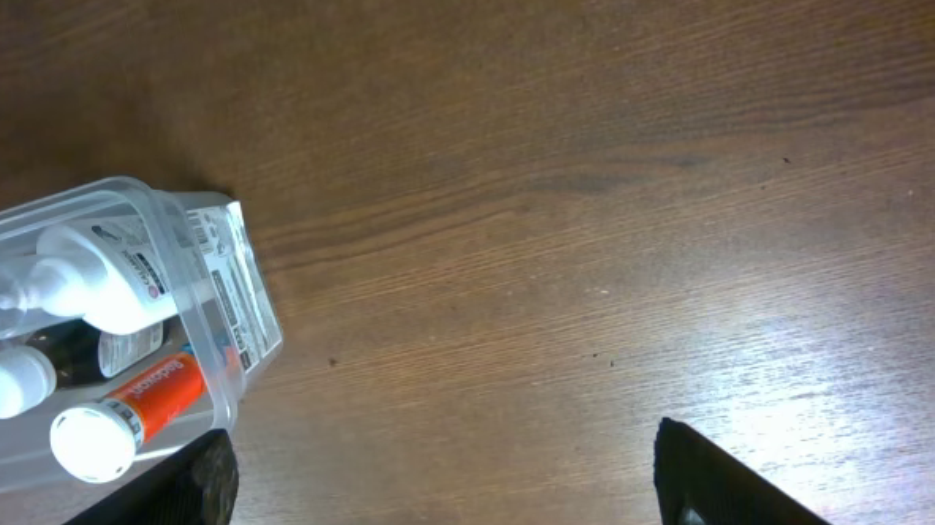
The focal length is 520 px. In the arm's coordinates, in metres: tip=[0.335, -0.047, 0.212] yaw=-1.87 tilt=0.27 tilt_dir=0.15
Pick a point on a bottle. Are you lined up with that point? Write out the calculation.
Bottle: at (71, 356)
Going straight down, the gripper lands at: (468, 259)
Gap right in the image ≈ -0.201 m
Gap up in the image ≈ -0.043 m
Image right, in the arm's axes = (cos(yaw), sin(yaw)) = (cos(-1.87), sin(-1.87)) = (-0.295, -0.956)
Image up, in the arm's axes = (-sin(yaw), cos(yaw)) = (0.956, -0.295)
Move = gap right · image right + gap up · image up = -0.201 · (-0.295, -0.956) + (-0.043) · (0.956, -0.295) = (0.018, 0.205) m
New position = tip + move = (0.335, -0.047) + (0.018, 0.205) = (0.353, 0.158) m
Distance to move = √(0.018² + 0.205²) = 0.206 m
Lined up (within 0.02 m)? 0.206 ≥ 0.02, so no
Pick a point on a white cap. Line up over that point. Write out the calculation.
White cap: at (11, 380)
Going straight down, the gripper lands at: (468, 259)
Gap right in the image ≈ -0.201 m
Gap up in the image ≈ -0.042 m
Image right, in the arm's axes = (cos(yaw), sin(yaw)) = (cos(-1.87), sin(-1.87)) = (-0.295, -0.956)
Image up, in the arm's axes = (-sin(yaw), cos(yaw)) = (0.956, -0.295)
Move = gap right · image right + gap up · image up = -0.201 · (-0.295, -0.956) + (-0.042) · (0.956, -0.295) = (0.019, 0.205) m
New position = tip + move = (0.335, -0.047) + (0.019, 0.205) = (0.354, 0.158) m
Distance to move = √(0.019² + 0.205²) = 0.206 m
Lined up before the move (within 0.02 m)? 0.206 ≥ 0.02, so no
